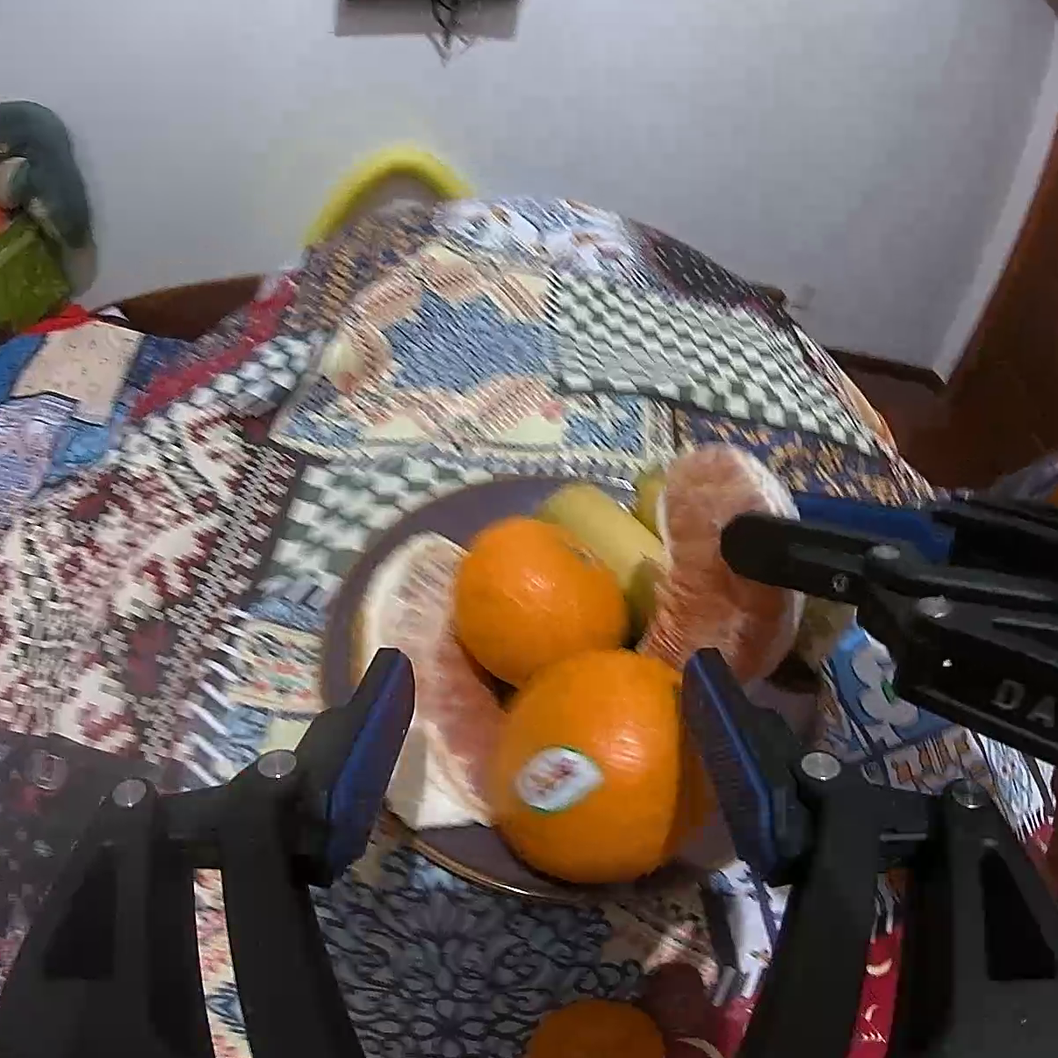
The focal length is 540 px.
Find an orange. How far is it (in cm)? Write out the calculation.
Position in the image: (536, 599)
Edge pixels: (455, 626), (604, 565)
Size in pixels = √((604 − 455)² + (626 − 565)²) = 161 px
Real size ≈ 5.4 cm
Depth = focal length × real size / size in pixels = 540 × 5.4 / 161 = 18.1 cm
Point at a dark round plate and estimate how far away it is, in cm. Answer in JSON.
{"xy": [472, 852], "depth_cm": 13.5}
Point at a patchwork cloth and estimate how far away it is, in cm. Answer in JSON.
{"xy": [629, 341], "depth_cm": 42.6}
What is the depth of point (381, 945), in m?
0.120
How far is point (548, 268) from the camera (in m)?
0.445
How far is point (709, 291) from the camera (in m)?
0.507
